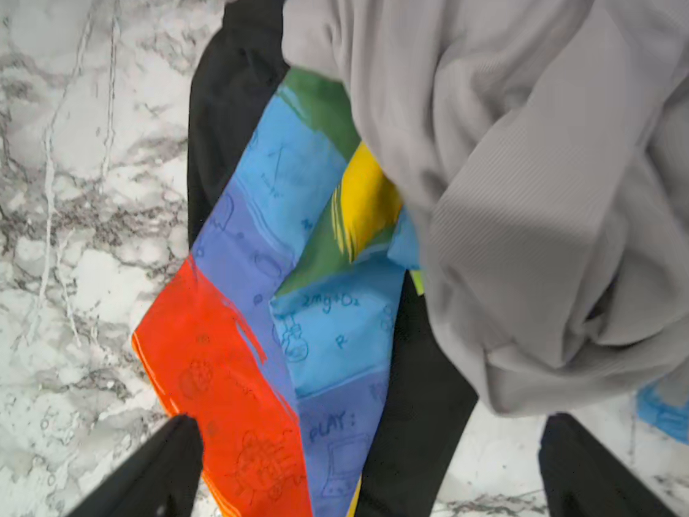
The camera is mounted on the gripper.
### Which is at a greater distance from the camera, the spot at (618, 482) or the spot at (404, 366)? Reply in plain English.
Between the spot at (618, 482) and the spot at (404, 366), the one lying at greater depth is the spot at (404, 366).

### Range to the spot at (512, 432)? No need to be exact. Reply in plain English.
Seen from the camera, the spot at (512, 432) lies at a depth of 215 mm.

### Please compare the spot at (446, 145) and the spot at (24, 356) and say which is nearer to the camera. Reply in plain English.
Of the two, the spot at (446, 145) and the spot at (24, 356), the one nearest the camera is the spot at (446, 145).

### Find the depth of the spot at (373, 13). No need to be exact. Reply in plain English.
From where the picture was taken, the spot at (373, 13) is about 148 mm away.

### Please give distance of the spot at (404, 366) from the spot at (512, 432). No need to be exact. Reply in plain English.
The Euclidean distance from the spot at (404, 366) to the spot at (512, 432) measures 62 mm.

